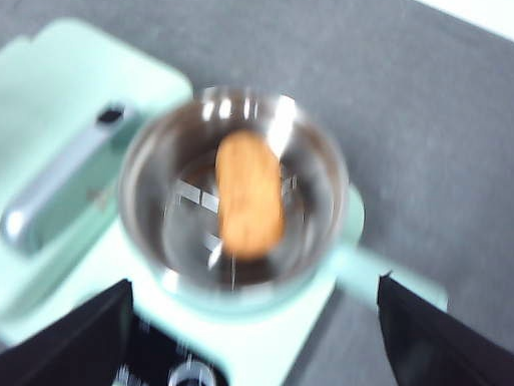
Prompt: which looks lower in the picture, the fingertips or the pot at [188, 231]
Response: the fingertips

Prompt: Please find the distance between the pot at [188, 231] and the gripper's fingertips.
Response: 22.4 centimeters

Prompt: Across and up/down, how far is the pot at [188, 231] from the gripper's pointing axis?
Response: 5.0 centimeters to the left and 8.5 centimeters down

